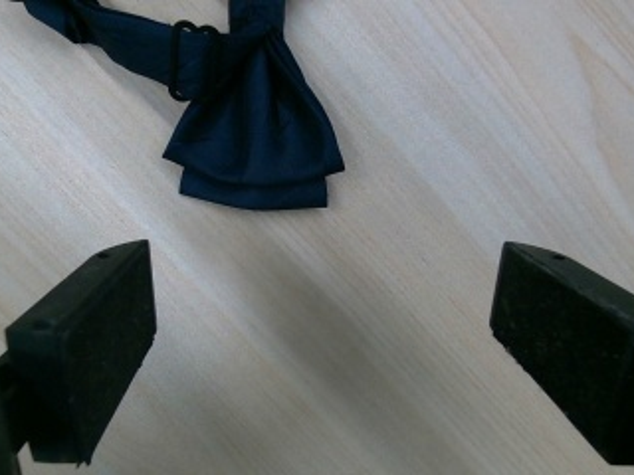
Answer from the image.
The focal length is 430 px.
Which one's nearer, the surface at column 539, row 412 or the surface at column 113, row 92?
That's the surface at column 113, row 92.
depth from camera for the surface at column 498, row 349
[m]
Somewhere near 0.155 m.
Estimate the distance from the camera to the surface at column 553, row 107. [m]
0.150 m or so.
